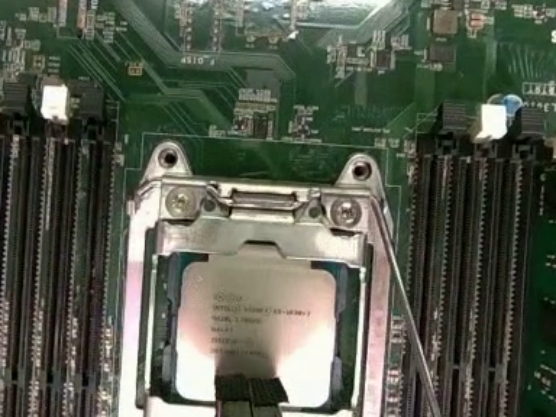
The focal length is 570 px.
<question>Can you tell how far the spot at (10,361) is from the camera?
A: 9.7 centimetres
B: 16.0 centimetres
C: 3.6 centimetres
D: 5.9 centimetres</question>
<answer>B</answer>
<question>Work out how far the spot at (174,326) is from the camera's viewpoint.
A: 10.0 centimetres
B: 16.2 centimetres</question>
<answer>B</answer>
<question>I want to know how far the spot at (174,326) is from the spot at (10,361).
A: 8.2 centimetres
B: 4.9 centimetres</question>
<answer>B</answer>
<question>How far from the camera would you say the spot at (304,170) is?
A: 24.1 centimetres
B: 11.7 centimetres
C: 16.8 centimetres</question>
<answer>C</answer>
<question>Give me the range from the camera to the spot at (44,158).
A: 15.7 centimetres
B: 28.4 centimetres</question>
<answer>A</answer>
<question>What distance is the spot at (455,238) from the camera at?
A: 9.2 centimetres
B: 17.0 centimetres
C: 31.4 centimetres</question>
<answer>B</answer>
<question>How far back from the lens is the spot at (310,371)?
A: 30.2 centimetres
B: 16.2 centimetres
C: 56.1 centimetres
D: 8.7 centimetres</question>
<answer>B</answer>
